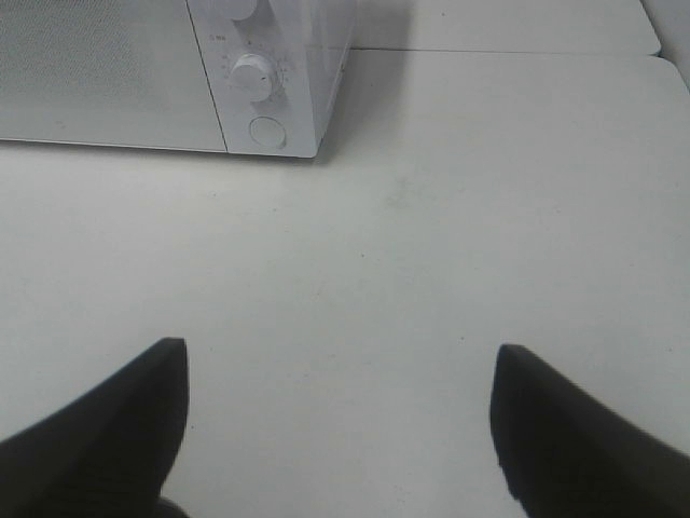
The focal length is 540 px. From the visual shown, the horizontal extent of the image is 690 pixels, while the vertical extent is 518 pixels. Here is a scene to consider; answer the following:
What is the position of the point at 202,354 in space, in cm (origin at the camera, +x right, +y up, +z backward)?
(-10.7, -8.6, -40.3)

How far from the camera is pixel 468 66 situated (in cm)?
64.8

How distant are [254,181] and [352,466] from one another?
0.29 metres

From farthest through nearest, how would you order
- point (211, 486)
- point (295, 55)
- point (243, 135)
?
point (243, 135)
point (295, 55)
point (211, 486)

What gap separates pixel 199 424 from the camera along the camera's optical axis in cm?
36.7

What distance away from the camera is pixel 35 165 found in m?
0.57

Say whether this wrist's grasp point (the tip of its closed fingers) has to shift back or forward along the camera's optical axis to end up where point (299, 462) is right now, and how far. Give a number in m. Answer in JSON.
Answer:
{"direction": "forward", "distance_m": 0.225}

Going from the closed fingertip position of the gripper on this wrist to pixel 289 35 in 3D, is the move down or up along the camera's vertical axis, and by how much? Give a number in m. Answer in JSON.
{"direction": "up", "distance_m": 0.197}

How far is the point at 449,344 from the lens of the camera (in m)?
0.40

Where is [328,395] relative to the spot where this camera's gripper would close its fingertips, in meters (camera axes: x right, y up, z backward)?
(-0.012, -0.077, -0.254)

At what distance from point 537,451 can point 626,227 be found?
0.42 metres

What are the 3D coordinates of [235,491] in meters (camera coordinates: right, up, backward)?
(-0.068, -0.156, -0.336)

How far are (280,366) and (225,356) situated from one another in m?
0.04

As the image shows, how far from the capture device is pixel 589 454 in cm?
8.4

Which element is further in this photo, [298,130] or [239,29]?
[298,130]

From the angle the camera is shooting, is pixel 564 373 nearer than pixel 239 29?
Yes

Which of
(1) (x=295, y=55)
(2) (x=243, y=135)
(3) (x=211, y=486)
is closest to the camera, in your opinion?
(3) (x=211, y=486)

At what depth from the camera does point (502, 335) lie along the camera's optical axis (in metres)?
0.40

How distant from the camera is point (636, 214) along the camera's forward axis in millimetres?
473

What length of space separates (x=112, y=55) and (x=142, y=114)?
0.06m

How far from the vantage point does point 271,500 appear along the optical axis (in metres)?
0.33

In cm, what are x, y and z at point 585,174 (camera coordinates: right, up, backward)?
(22.6, 6.2, -51.2)

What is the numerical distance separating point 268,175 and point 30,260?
0.23 m

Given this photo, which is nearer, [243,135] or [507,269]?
[507,269]

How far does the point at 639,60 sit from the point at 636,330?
15.25 inches

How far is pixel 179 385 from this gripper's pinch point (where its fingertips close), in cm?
3.6

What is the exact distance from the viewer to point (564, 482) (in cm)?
9.2
